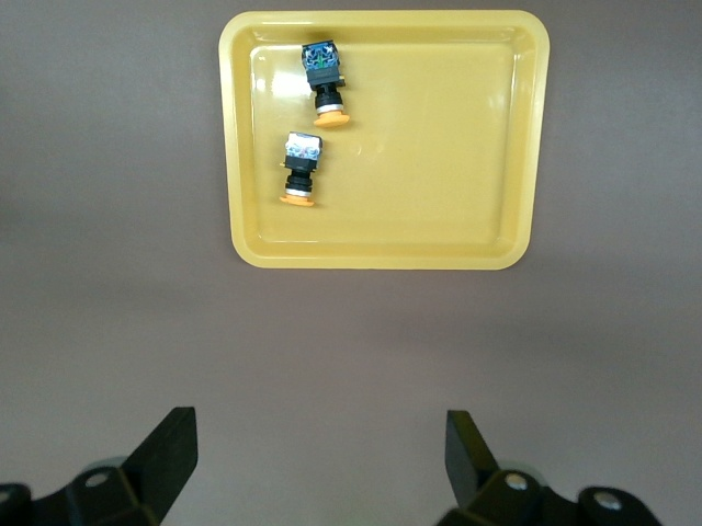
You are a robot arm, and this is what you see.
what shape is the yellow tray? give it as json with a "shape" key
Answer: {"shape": "rectangle with rounded corners"}
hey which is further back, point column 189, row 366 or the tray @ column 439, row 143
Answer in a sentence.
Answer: Given point column 189, row 366 and the tray @ column 439, row 143, the farther one from the lens is point column 189, row 366.
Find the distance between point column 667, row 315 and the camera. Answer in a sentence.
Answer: The camera sees point column 667, row 315 at a depth of 51.5 cm.
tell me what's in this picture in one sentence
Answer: two small parts with blue tops, black middles and orange ends sit on the left side of a yellow tray on a grey surface, with two black gripper fingers at the bottom of the view.
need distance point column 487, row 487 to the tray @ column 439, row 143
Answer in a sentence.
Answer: Going straight from point column 487, row 487 to the tray @ column 439, row 143 covers 42.0 cm.
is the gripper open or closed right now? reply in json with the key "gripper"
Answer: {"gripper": "open"}
